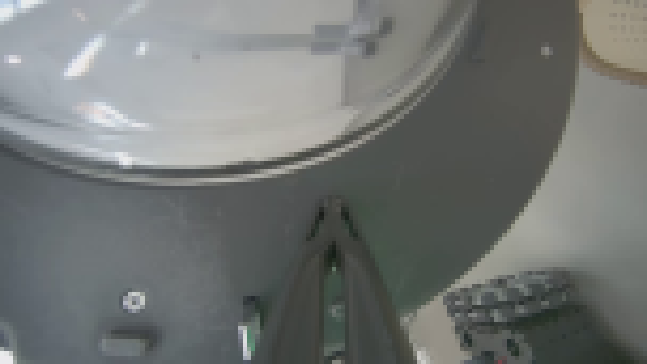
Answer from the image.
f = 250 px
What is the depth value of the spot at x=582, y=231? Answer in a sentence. The distance from the camera to the spot at x=582, y=231 is 0.343 m.
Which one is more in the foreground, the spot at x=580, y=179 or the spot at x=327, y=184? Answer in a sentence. Weighing the spot at x=580, y=179 against the spot at x=327, y=184 for camera distance, the nearer is the spot at x=327, y=184.
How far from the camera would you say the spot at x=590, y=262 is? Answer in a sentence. The camera sees the spot at x=590, y=262 at a depth of 0.332 m.
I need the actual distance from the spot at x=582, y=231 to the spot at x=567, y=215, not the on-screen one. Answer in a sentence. Measured in 3D, the distance from the spot at x=582, y=231 to the spot at x=567, y=215 is 0.027 m.
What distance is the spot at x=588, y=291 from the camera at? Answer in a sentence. The range from the camera to the spot at x=588, y=291 is 0.333 m.
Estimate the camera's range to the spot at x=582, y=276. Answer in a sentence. The spot at x=582, y=276 appears at a camera distance of 0.338 m.
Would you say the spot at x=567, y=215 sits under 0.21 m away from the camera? no
